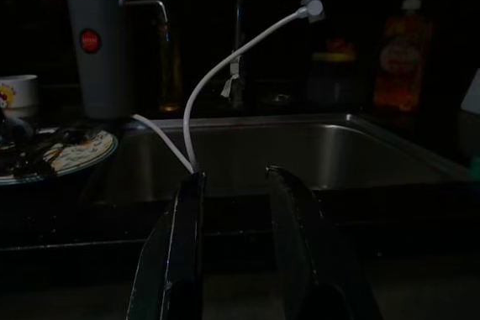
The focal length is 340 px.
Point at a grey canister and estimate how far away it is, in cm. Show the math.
Location: (97, 17)
Edge pixels: (77, 59), (127, 52)
Apparent size = √((127 − 77)² + (59 − 52)²) = 50 px
Actual size ≈ 9.9 cm
Distance = focal length × actual size ÷ apparent size = 340 × 9.9 ÷ 50 = 67.3 cm
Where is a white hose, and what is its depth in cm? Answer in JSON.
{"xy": [148, 123], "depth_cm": 71.7}
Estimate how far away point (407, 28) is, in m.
0.690
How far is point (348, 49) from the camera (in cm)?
76.0
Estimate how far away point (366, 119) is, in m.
0.728
